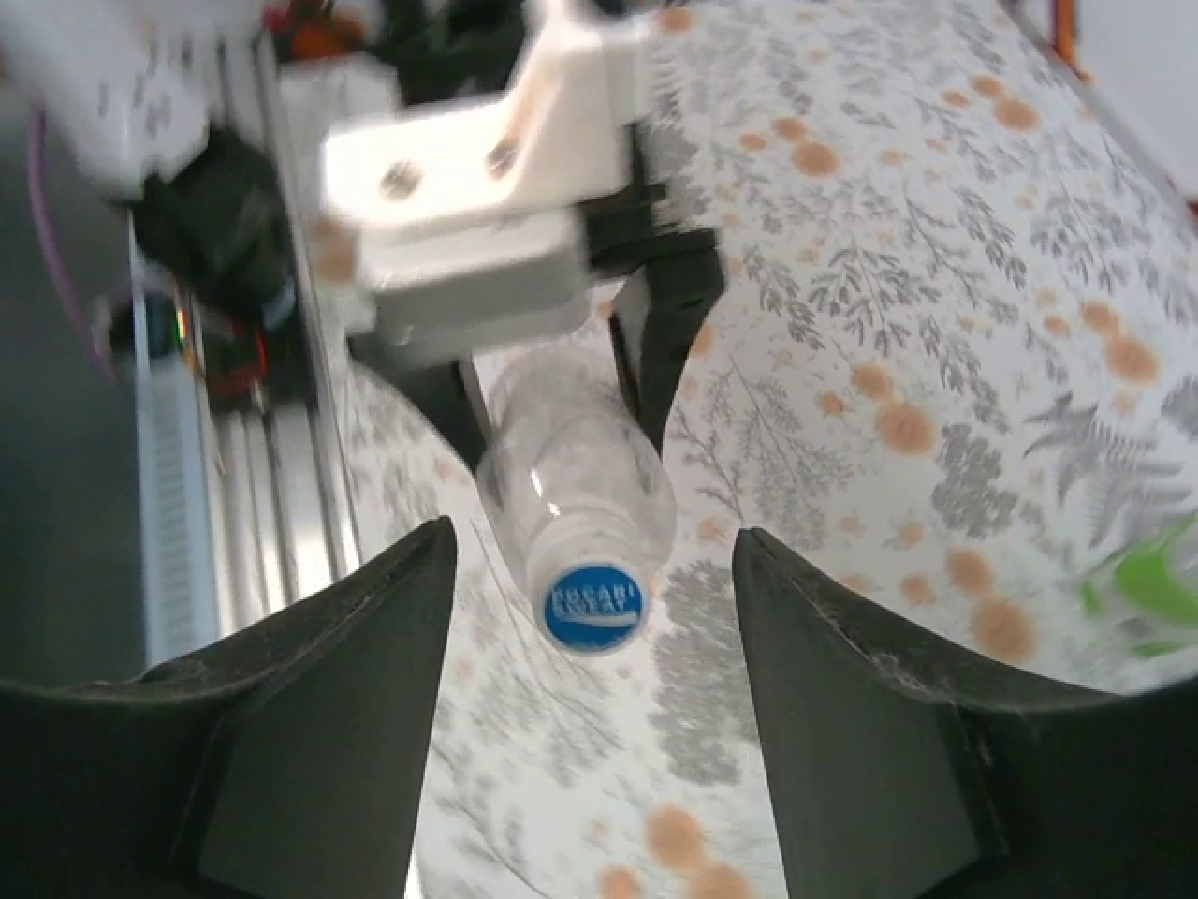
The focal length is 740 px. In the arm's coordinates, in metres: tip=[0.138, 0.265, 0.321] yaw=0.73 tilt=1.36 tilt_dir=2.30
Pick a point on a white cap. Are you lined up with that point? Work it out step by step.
White cap: at (588, 579)
Going straight down, the gripper lands at: (592, 584)
Gap right in the picture ≈ -0.001 m
Gap up in the picture ≈ 0.001 m
Picture right, in the arm's axes = (cos(yaw), sin(yaw)) = (cos(0.73), sin(0.73)) = (0.745, 0.667)
Picture up, in the arm's axes = (-sin(yaw), cos(yaw)) = (-0.667, 0.745)
Move = gap right × picture right + gap up × picture up = -0.001 × (0.745, 0.667) + 0.001 × (-0.667, 0.745) = (-0.001, 0.000) m
Goal = tip + move = (0.138, 0.265) + (-0.001, 0.000) = (0.137, 0.265) m
Distance to move = √((-0.001)² + 0.000²) = 0.001 m
Lined up (within 0.02 m)? 0.001 < 0.02, so yes
